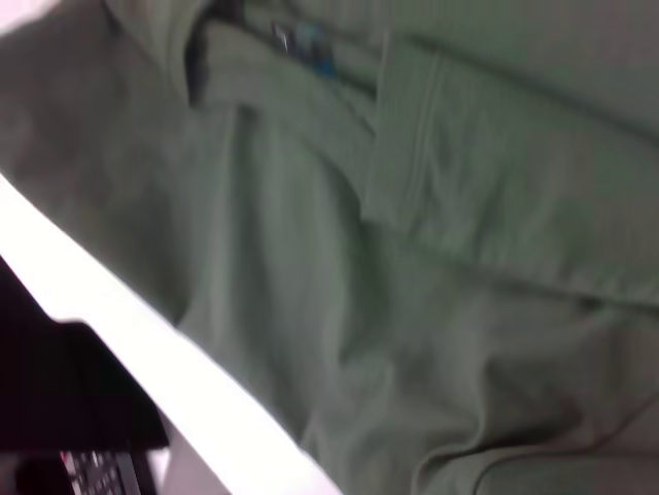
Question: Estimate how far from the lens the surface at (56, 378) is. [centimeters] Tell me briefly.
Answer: About 51.9 cm.

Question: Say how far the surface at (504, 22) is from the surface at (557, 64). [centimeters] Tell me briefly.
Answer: Straight line: 3.0 cm.

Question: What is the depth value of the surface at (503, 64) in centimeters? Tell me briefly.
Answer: Estimated at 24.7 cm.

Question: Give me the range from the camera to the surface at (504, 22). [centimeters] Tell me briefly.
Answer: 24.8 cm from the camera.

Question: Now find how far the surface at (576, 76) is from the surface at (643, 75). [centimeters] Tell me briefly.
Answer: About 2.3 cm, straight-line.

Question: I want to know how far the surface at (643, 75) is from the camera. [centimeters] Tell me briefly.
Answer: About 21.4 cm from the camera.

